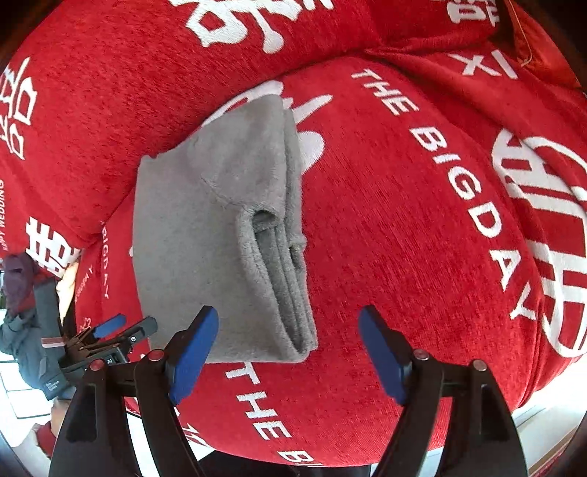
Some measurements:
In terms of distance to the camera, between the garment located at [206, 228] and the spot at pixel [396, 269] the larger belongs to the garment located at [206, 228].
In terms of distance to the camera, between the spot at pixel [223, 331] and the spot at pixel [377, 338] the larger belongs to the spot at pixel [223, 331].
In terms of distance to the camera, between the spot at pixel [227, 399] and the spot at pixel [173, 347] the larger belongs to the spot at pixel [227, 399].
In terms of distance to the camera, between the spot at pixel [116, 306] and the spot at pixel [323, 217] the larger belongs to the spot at pixel [116, 306].
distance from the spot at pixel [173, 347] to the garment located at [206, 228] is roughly 123 millimetres
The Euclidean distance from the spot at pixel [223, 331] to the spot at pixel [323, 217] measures 120 millimetres.
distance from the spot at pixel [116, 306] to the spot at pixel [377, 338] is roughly 455 millimetres
